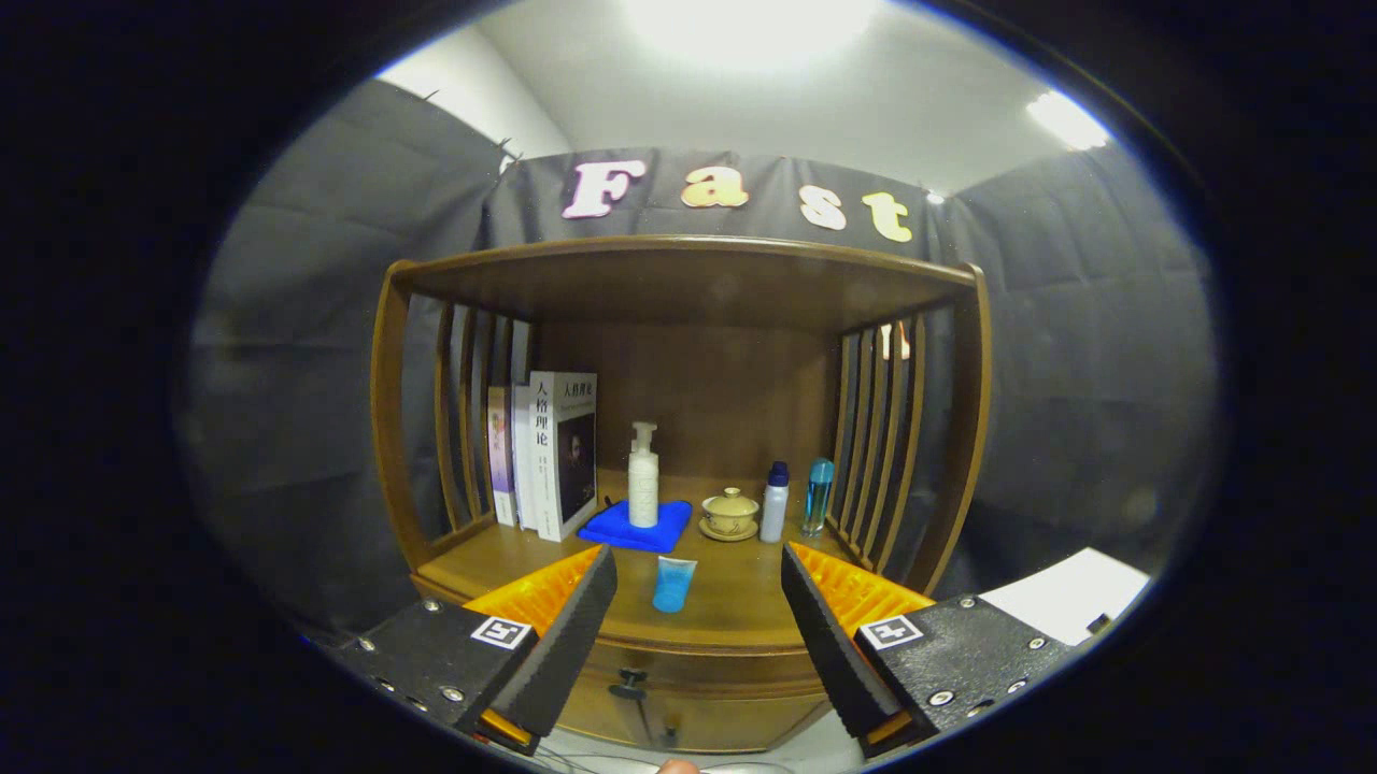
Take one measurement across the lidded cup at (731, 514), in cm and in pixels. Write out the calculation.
Actual span ≈ 7.5 cm
Edges: (703, 513), (757, 516)
Span in pixels = sqrt((757 - 703)^2 + (516 - 513)^2) = 54 px
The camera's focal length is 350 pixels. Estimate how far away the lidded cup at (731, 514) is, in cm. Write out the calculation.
Distance from the camera = focal length * actual span / span in pixels = 350 * 7.5 / 54 = 48.6 cm
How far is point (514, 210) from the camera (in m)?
0.83
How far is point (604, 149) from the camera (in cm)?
82.5
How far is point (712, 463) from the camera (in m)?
0.57
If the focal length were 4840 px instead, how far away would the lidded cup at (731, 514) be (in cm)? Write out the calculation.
Distance from the camera = focal length * actual span / span in pixels = 4840 * 7.5 / 54 = 672.2 cm
